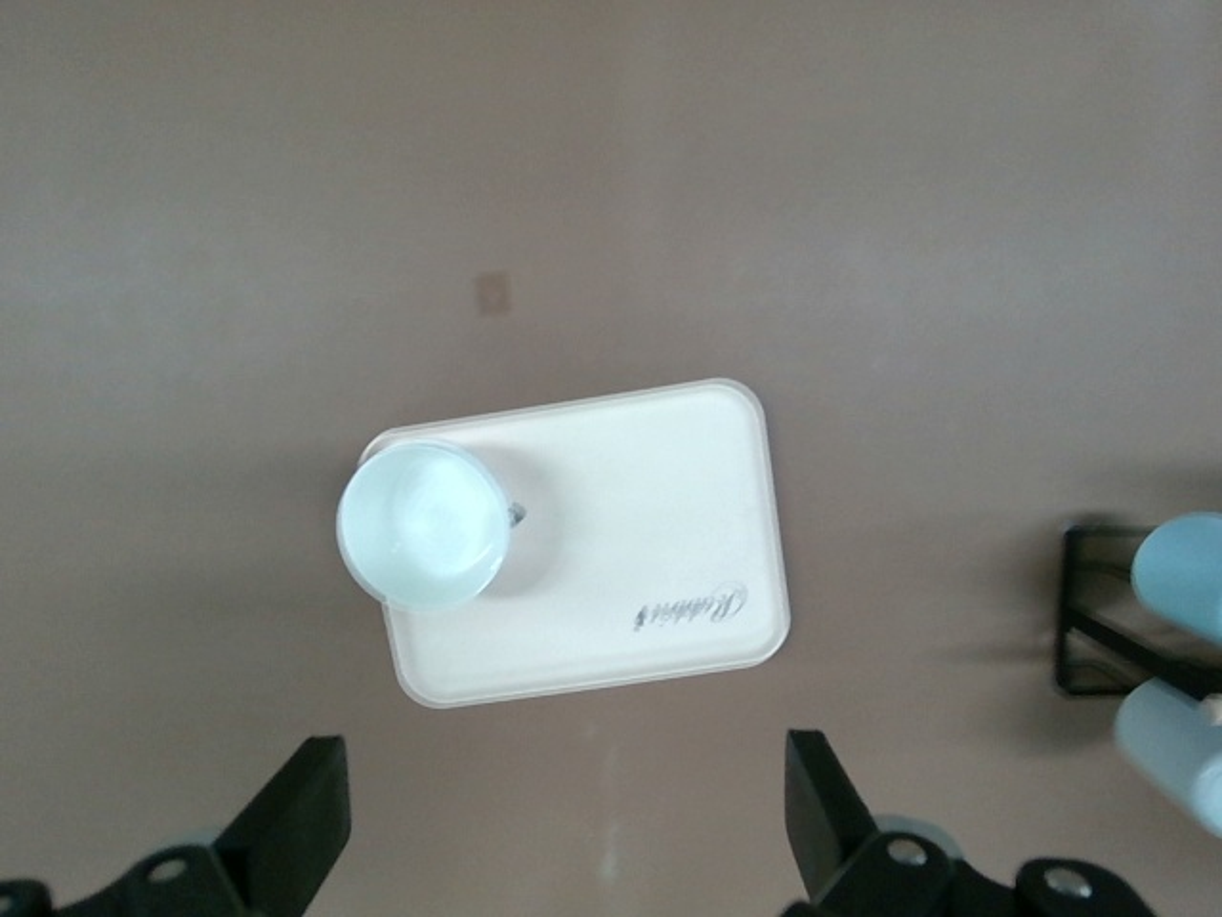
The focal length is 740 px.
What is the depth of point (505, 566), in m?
0.57
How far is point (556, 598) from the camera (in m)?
0.58
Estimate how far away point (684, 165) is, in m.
0.53
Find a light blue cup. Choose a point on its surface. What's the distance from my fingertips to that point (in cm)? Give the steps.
Where the fingertips would meet: pixel (570, 746), depth ~ 16.4 cm
Light blue cup: pixel (1177, 564), depth ~ 44.0 cm
Ahead = object depth - fingertip depth = 44.0 - 16.4 = 27.6 cm
Right of the fingertips ~ 34.6 cm
Down from the fingertips ~ -0.4 cm
Straight-line distance = sqrt(ahead**2 + right**2 + down**2) = sqrt(27.6**2 + 34.6**2 + (-0.4)**2) = 44.3 cm
